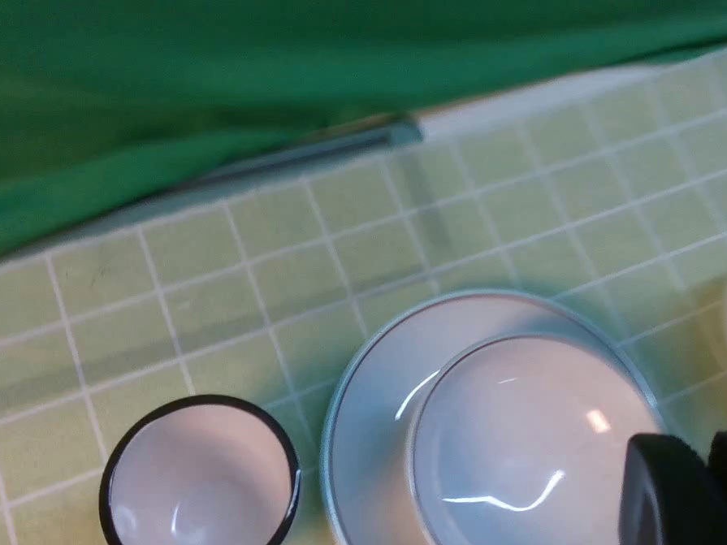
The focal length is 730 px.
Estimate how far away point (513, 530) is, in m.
0.35
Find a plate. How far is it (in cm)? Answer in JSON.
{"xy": [469, 317], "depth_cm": 38.3}
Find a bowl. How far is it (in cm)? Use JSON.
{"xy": [202, 473], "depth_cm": 30.7}
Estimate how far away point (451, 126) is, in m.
0.44
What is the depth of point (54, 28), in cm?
30.1
